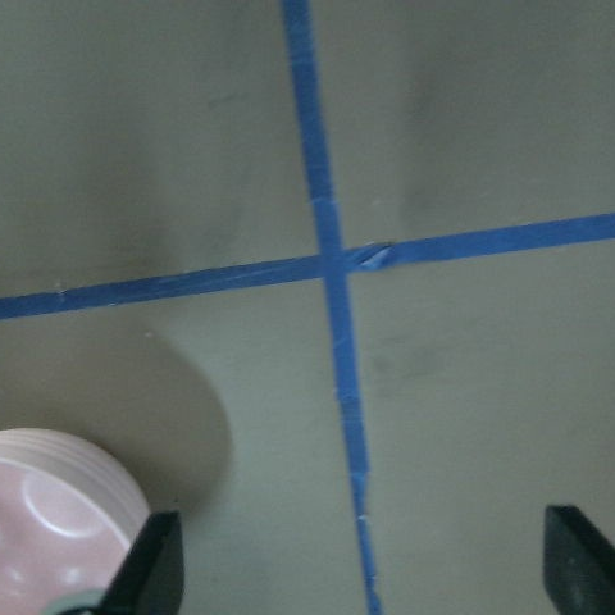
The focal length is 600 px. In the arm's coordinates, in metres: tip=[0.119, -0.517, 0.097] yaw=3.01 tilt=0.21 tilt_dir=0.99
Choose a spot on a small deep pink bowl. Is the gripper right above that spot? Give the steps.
Small deep pink bowl: pixel (23, 518)
Where the gripper would land: (365, 376)
Gap right in the picture ≈ -0.171 m
Gap up in the picture ≈ -0.079 m
Picture right, in the arm's axes = (cos(yaw), sin(yaw)) = (cos(3.01), sin(3.01)) = (-0.991, 0.131)
Picture up, in the arm's axes = (-sin(yaw), cos(yaw)) = (-0.131, -0.991)
Move = gap right · picture right + gap up · picture up = -0.171 · (-0.991, 0.131) + (-0.079) · (-0.131, -0.991) = (0.180, 0.056) m
Target = tip + move = (0.119, -0.517) + (0.180, 0.056) = (0.299, -0.461) m
Length of the move = √(0.180² + 0.056²) = 0.189 m
Lined up (within 0.02 m)? 0.189 ≥ 0.02, so no
